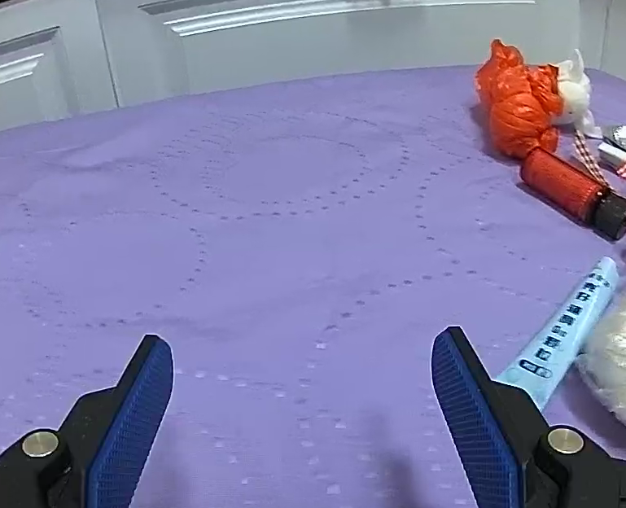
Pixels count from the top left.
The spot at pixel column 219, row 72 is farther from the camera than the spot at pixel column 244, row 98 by 22.0 cm.
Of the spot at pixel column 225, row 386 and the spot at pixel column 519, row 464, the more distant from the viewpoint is the spot at pixel column 225, row 386.
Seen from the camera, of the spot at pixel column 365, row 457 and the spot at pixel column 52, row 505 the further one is the spot at pixel column 365, row 457.
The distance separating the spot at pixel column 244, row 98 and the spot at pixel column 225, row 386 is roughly 29.2 cm.
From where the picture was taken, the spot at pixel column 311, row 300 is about 21.4 cm away.
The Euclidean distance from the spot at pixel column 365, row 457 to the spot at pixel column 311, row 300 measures 7.8 cm.
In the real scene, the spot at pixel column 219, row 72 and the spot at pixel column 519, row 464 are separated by 63.9 cm, point to point.
